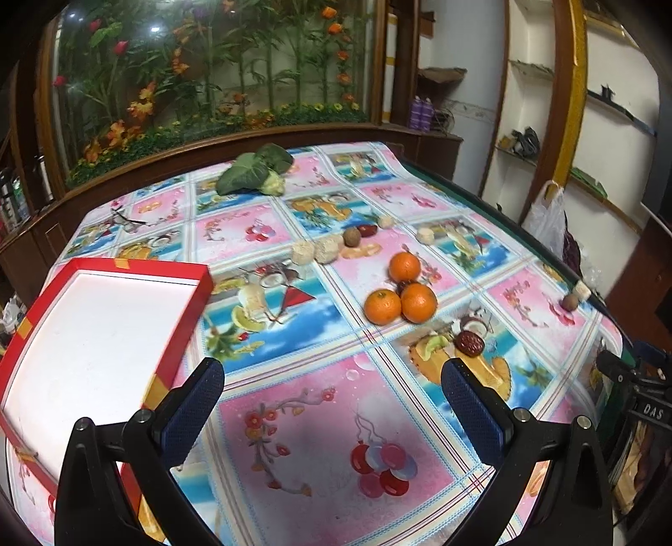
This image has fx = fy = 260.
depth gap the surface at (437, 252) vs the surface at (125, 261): 7.5cm
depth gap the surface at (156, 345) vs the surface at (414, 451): 4.3cm
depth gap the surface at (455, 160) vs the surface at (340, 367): 121.1cm
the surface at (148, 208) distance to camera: 37.0cm
